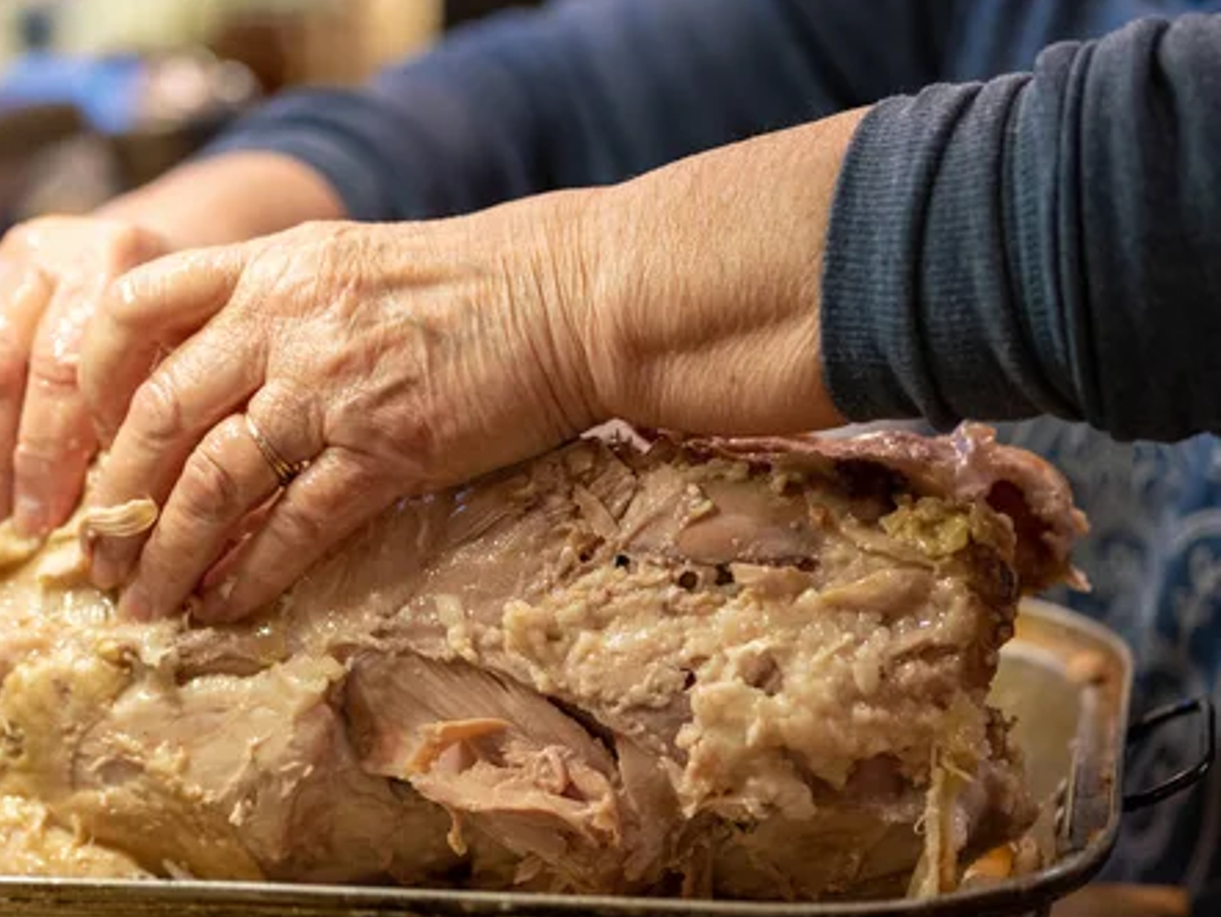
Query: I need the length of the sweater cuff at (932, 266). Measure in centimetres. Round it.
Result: 7 centimeters.
